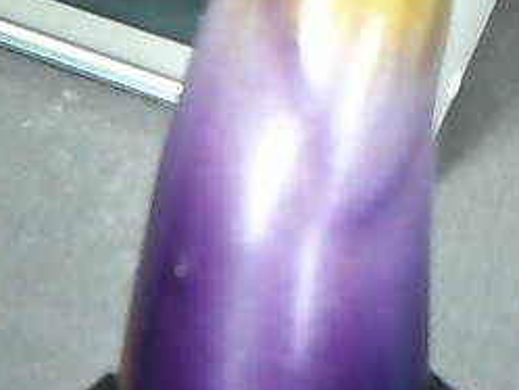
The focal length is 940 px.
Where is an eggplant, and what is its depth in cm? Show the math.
Position in the image: (297, 328)
Endpoints: (155, 186), (429, 204)
Size in pixels = sqrt((429 - 155)^2 + (204 - 186)^2) = 275 px
Actual size ≈ 2.8 cm
Distance from the camera = focal length * actual size / size in pixels = 940 * 2.8 / 275 = 9.6 cm
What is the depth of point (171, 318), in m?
0.092
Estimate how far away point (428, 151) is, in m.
0.095
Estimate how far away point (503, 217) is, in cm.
50.4
